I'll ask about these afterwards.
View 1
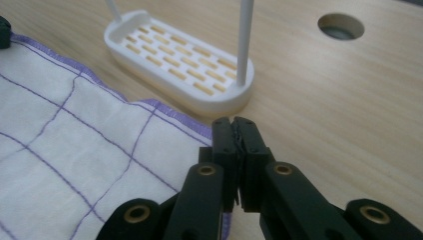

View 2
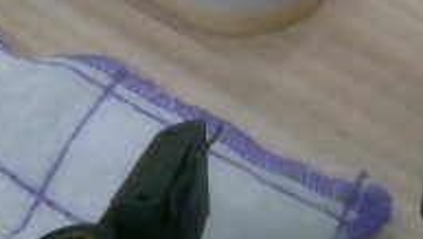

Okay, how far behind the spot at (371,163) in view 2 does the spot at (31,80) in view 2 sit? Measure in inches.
1.0 inches
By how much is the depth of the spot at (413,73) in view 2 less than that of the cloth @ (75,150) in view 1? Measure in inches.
1.4 inches
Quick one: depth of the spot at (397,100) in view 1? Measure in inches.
7.5 inches
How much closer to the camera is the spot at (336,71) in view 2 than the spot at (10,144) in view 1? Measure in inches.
1.4 inches
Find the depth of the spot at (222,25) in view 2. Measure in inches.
6.0 inches
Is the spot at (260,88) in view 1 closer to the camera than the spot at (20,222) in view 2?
Nope
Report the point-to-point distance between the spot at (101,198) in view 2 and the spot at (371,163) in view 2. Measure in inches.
3.1 inches
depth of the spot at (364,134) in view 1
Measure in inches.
6.9 inches
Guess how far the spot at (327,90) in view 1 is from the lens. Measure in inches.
7.9 inches
